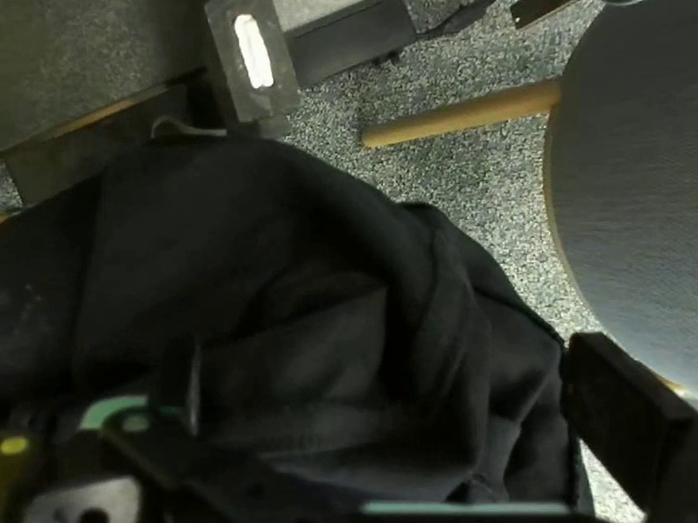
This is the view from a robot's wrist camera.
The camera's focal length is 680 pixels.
As for the point at x=59, y=373 and the point at x=503, y=135, the farther away is the point at x=503, y=135.
A straight line from the point at x=380, y=84 to the point at x=81, y=242 would be 95.7cm long.
The point at x=540, y=200 and the point at x=81, y=242 differ in depth, and the closer of them is the point at x=81, y=242.
Relative to the camera, the point at x=151, y=0 sits at a depth of 20.2cm.
